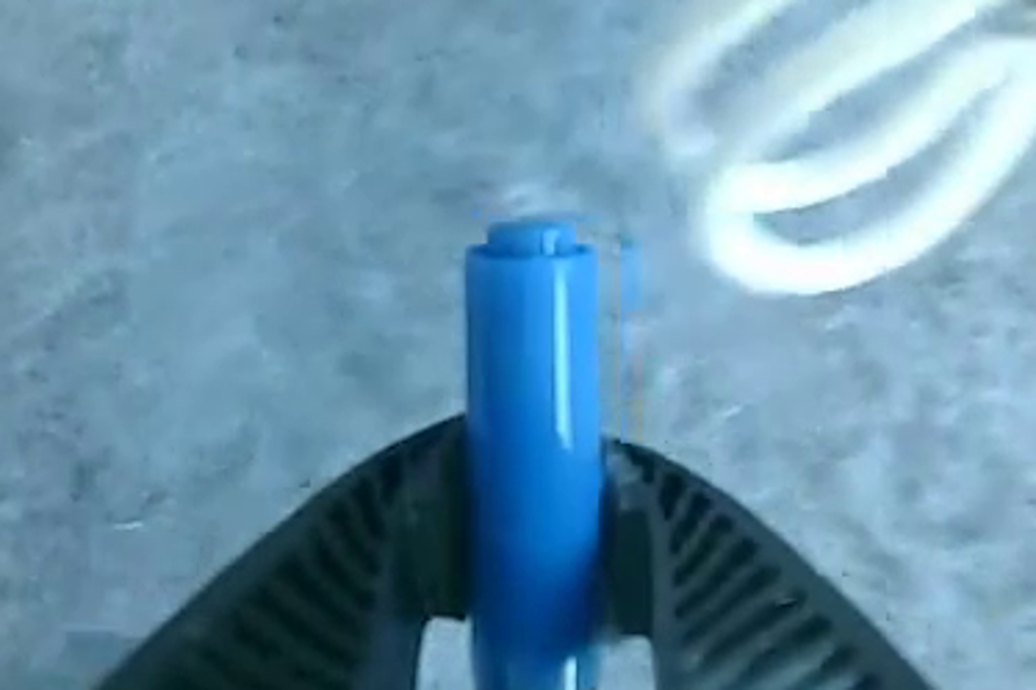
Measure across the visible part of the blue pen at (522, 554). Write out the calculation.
Actual size: about 1.2 cm
Edges: (472, 554), (599, 554)
Apparent size = 599 - 472 = 127 px
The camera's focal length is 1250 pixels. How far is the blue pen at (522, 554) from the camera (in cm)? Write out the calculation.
Distance = focal length * actual size / apparent size = 1250 * 1.2 / 127 = 11.8 cm
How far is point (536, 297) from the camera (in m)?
0.115
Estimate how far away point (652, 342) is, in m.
0.189
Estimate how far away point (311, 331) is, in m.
0.175
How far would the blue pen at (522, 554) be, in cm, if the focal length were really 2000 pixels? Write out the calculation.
Distance = focal length * actual size / apparent size = 2000 * 1.2 / 127 = 18.9 cm
